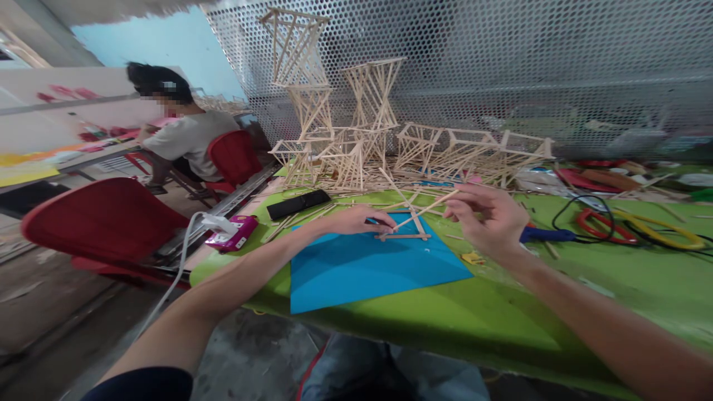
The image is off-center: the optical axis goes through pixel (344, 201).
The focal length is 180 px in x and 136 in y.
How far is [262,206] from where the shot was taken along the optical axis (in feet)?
1.552

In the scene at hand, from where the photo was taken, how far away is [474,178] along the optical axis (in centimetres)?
51.9

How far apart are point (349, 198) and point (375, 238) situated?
171 millimetres

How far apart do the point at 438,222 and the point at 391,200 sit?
0.131 meters

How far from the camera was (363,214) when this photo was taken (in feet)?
1.050

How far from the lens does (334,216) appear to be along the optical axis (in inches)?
12.65

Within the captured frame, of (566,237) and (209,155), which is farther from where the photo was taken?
(209,155)

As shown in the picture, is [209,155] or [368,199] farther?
[209,155]

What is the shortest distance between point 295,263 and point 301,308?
9.0cm

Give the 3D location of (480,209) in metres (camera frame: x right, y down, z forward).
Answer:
(0.199, 0.016, 0.257)

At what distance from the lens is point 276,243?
293 millimetres

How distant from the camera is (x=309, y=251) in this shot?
1.135 ft

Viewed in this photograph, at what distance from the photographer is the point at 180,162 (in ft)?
4.662

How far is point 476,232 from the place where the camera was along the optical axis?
0.227 m

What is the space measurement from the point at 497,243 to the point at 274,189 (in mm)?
533

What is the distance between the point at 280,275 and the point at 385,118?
53.6 centimetres

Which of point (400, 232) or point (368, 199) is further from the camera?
point (368, 199)

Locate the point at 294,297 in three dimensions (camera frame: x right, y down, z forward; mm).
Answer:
(-79, 201, 276)

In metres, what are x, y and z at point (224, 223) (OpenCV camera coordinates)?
(-0.228, 0.058, 0.333)

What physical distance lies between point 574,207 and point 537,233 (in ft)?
0.661

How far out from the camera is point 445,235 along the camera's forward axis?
36.2cm
